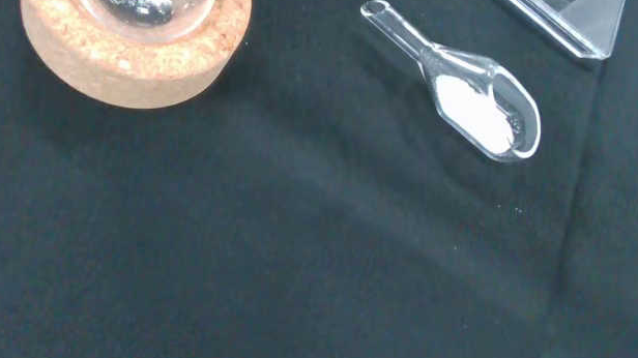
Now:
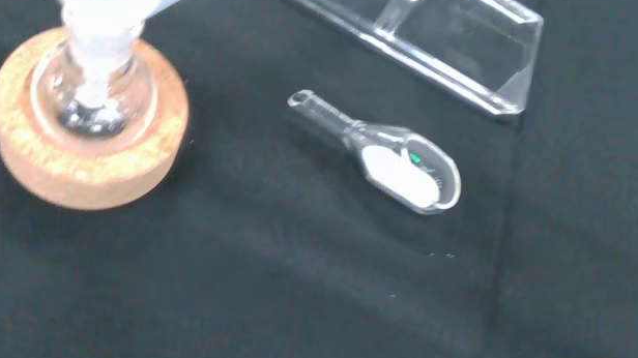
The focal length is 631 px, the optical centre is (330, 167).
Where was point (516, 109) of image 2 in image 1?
[600, 53]
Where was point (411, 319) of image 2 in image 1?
[473, 275]
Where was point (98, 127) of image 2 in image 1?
[146, 10]
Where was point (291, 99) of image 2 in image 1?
[363, 9]
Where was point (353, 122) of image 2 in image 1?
[431, 45]
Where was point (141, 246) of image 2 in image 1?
[183, 159]
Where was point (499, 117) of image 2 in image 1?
[582, 61]
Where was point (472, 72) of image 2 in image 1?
[559, 5]
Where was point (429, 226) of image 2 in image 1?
[499, 174]
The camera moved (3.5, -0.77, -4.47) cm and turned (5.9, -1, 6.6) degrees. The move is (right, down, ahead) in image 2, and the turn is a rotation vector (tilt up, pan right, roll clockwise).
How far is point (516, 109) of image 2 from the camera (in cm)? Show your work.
Same point in image 1: (600, 53)
Lens distortion: small
Corrected for the turn = (600, 53) rotated by (-5.9, 1, -6.6) degrees = (598, 88)
Disparity in x = 598 − 516 = 82 px
Pixels from centre = 598 − 330 = 268 px
Depth = (focal length × move right − pixels from centre × move ahead) / disparity = (631 × 3.5 − 268 × (-4.47)) / 82 = (2208.5 − (-1197.96)) / 82 = 3406.46 / 82 = 41.5 cm
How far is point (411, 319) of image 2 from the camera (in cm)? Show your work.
Same point in image 1: (473, 275)
Lens distortion: small
Corrected for the turn = (473, 275) rotated by (-5.9, 1, -6.6) degrees = (503, 325)
Disparity in x = 503 − 411 = 92 px
Pixels from centre = 503 − 330 = 173 px
Depth = (focal length × move right − pixels from centre × move ahead) / disparity = (631 × 3.5 − 173 × (-4.47)) / 92 = (2208.5 − (-773.31)) / 92 = 2981.81 / 92 = 32.4 cm
